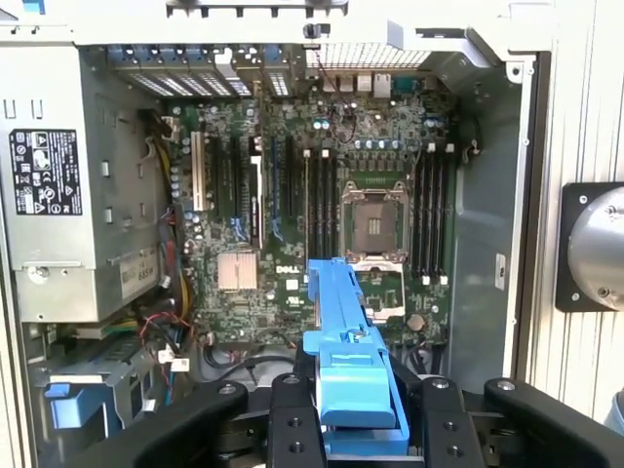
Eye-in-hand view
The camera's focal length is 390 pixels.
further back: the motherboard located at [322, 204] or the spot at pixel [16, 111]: the motherboard located at [322, 204]
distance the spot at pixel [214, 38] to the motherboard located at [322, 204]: 212 millimetres
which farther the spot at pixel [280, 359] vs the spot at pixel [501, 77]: the spot at pixel [280, 359]
